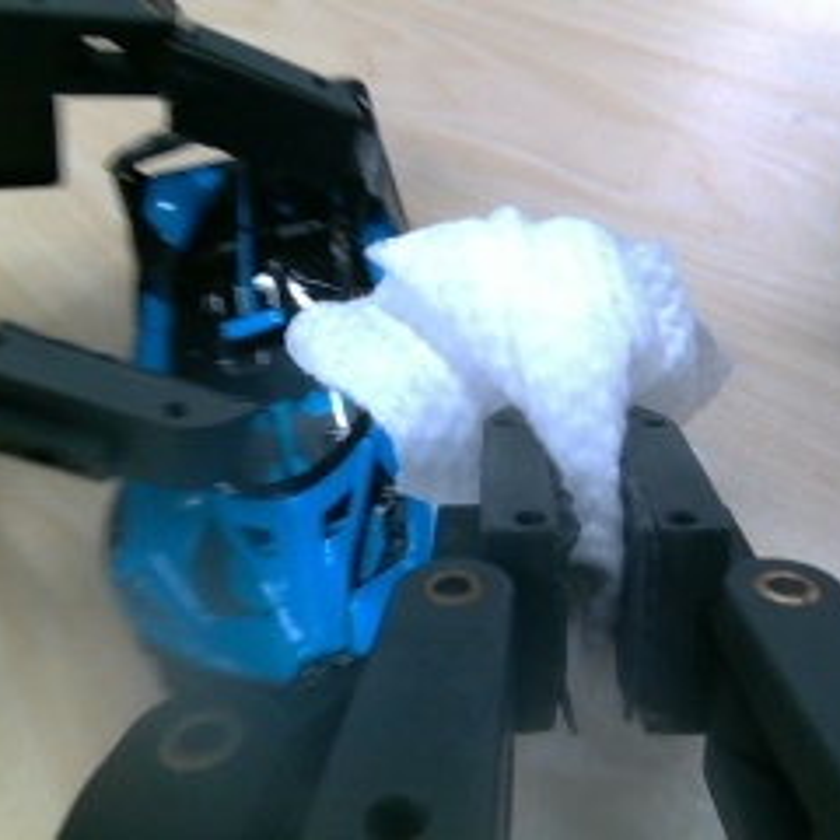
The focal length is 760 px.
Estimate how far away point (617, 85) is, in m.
0.23
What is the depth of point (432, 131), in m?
0.23
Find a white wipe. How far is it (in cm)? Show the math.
Location: (526, 316)
Edges: (433, 497), (601, 231)
Apparent size = √((601 − 433)² + (497 − 231)²) = 315 px
Physical size ≈ 4.0 cm
Depth = focal length × physical size / apparent size = 760 × 4.0 / 315 = 9.7 cm
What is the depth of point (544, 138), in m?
0.22
